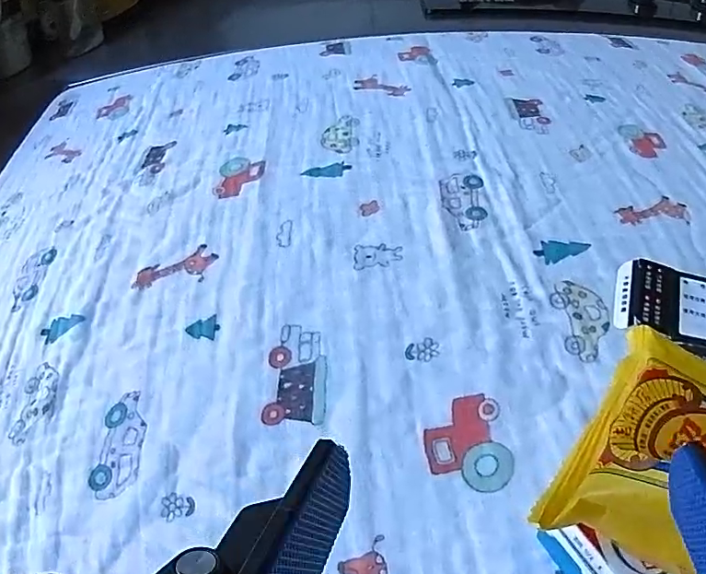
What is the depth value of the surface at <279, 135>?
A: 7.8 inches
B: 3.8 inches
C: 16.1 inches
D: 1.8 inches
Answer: C
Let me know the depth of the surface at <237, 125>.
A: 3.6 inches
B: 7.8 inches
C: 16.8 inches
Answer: C
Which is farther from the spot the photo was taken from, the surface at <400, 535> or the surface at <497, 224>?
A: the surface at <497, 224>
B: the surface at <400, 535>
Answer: A
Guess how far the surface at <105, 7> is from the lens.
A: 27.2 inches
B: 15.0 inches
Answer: A
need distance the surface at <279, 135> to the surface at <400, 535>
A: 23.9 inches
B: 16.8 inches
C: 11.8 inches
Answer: C
